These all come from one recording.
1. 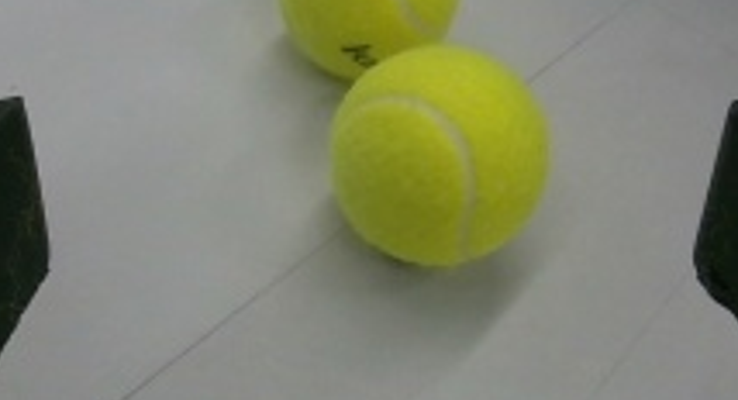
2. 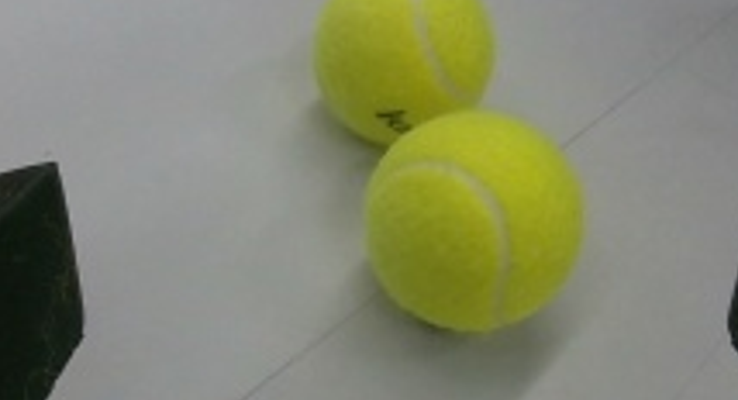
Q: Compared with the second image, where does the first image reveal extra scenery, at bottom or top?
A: Bottom.
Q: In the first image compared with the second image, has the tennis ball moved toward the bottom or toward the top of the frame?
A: Toward the top.
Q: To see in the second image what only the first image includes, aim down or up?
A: Down.
